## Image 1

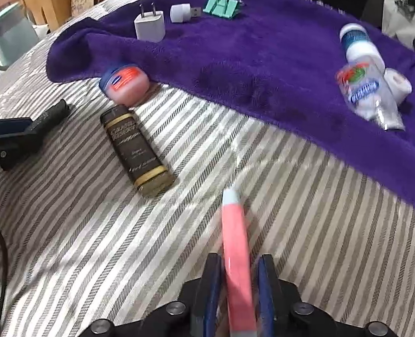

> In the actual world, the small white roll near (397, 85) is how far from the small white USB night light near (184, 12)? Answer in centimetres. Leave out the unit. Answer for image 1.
23.2
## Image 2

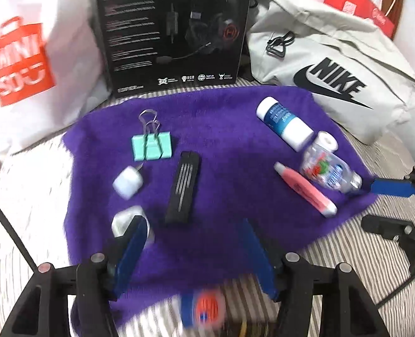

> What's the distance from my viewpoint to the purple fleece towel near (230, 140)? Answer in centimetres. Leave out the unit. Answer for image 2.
23.3
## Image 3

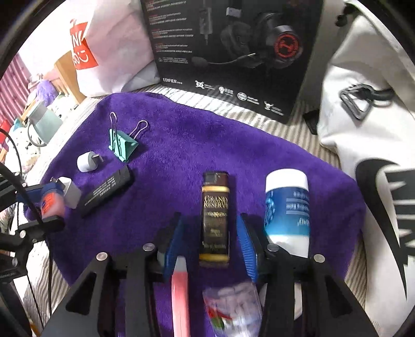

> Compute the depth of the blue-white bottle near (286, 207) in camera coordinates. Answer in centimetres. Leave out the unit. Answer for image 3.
9.6
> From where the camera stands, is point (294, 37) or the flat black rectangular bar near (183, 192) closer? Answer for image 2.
flat black rectangular bar near (183, 192)
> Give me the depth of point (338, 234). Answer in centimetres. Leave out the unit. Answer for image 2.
18.0
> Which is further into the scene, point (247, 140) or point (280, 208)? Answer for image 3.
point (247, 140)
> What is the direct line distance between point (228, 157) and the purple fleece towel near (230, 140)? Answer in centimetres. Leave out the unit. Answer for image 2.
2.6
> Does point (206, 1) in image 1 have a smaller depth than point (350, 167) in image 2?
no
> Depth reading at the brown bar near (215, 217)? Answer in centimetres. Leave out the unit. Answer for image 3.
11.9
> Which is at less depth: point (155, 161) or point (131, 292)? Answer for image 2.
point (131, 292)
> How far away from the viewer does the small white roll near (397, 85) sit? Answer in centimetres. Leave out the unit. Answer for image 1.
15.5
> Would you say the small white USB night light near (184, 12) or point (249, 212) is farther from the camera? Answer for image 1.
small white USB night light near (184, 12)
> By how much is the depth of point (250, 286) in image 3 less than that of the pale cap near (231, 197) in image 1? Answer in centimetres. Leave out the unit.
5.1
